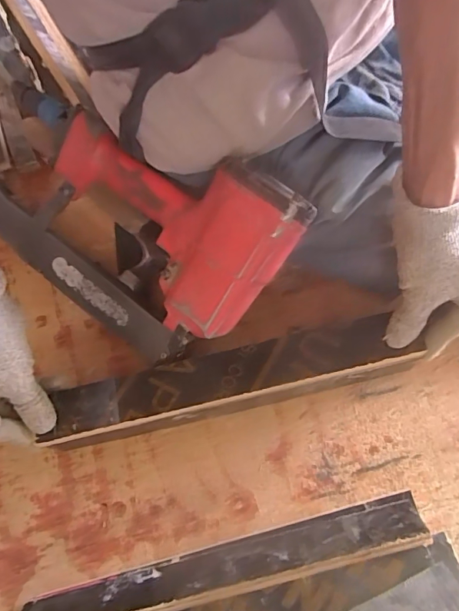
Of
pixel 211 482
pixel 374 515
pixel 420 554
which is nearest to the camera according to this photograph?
pixel 420 554

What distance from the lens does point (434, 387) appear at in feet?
1.500

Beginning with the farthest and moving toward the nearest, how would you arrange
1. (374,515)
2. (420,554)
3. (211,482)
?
(211,482) → (374,515) → (420,554)

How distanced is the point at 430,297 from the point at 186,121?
0.253 meters

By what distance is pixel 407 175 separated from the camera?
357 mm

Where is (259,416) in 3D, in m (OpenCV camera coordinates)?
(0.033, 0.121, 0.459)

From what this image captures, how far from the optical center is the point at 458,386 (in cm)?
45.6

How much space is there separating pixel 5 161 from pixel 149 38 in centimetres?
29.6

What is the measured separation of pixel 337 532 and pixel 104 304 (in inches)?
12.56

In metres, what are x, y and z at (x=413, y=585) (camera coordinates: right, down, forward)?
(0.142, 0.216, 0.312)

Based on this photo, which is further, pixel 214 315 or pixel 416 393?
pixel 416 393

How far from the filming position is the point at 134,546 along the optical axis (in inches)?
16.28

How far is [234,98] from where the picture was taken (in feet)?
1.276

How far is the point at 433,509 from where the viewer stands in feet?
1.350

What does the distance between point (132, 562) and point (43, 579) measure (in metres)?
0.090

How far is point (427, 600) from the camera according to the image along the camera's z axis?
0.302 metres

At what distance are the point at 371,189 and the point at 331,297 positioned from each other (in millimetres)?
133

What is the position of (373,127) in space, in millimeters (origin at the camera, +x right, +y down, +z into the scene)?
(133, -157, 427)

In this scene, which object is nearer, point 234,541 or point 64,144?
point 234,541

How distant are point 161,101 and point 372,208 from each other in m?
0.208

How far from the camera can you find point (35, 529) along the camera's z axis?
0.430 m

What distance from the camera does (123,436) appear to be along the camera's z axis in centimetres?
46.2

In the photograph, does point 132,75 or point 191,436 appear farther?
point 191,436
